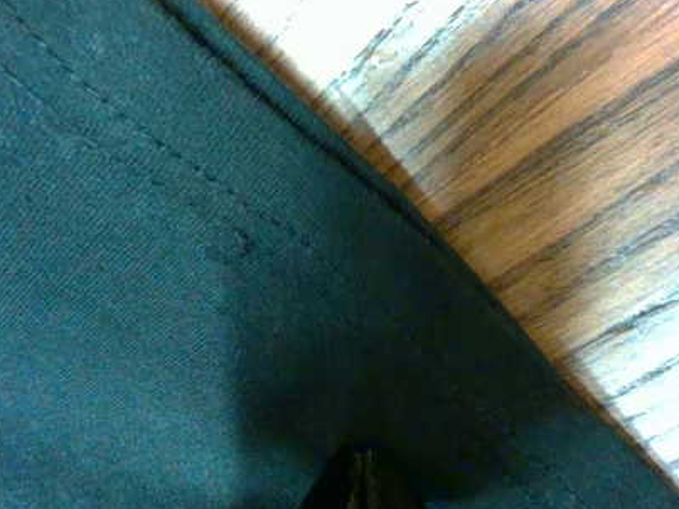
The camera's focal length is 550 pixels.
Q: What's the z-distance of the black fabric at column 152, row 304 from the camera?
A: about 9 cm
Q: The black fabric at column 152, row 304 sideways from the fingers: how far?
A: left: 3 cm
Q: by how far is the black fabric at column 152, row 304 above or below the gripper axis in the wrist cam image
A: up: 3 cm
